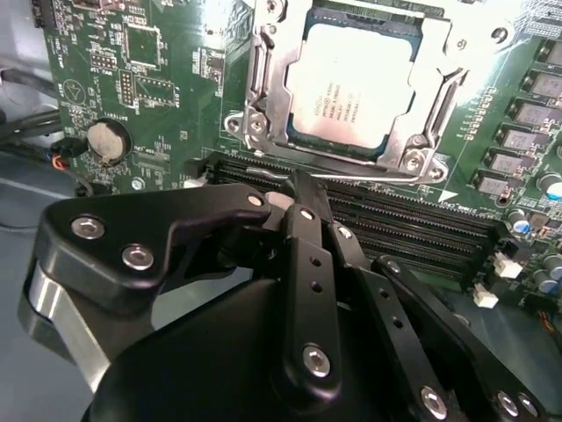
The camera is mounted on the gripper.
<question>Estimate the camera's range to the silver-lidded cpu at (359,83). (Unit: inches) No need to be exact.</question>
<answer>5 inches</answer>
<question>Estimate the camera's range to pixel (71,171). (Unit: inches) No need to be exact.</question>
<answer>7 inches</answer>
<question>Estimate the camera's range to the socket at (263,89). (Unit: inches) No need to be exact.</question>
<answer>6 inches</answer>
